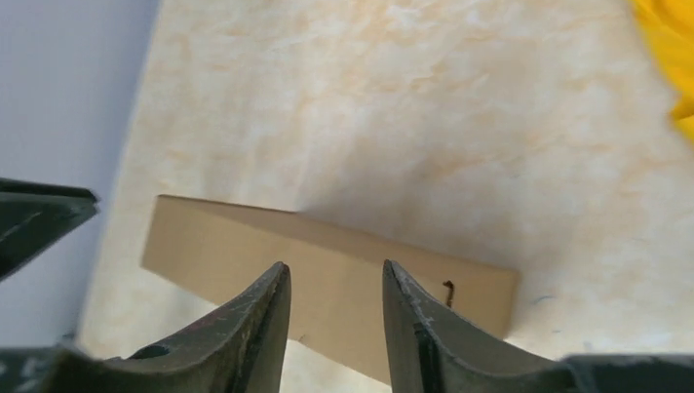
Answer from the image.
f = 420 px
- 3D dist the point at (430,289) to the point at (479,355): 0.15 metres
- Euclidean the point at (404,150)–the point at (130,346): 0.53 metres
- lens-to-point at (474,198) distance: 0.39 metres
- the point at (668,304) or the point at (209,110) farther away: the point at (209,110)
